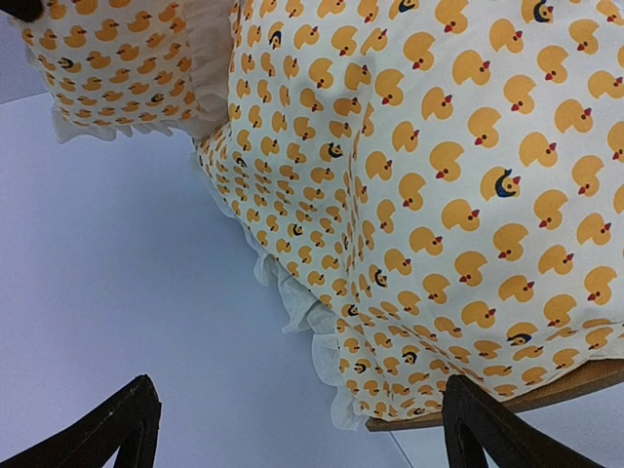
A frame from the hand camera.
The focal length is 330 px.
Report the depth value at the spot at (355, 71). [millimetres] Roughly 149 millimetres.
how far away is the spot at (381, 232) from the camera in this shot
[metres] I'd say 0.165 metres.
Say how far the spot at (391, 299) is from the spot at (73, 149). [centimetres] Just about 62.3 centimetres.
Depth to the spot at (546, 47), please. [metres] It's about 0.093 metres away.
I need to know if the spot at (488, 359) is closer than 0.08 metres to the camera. No.
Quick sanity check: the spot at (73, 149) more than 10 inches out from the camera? Yes.
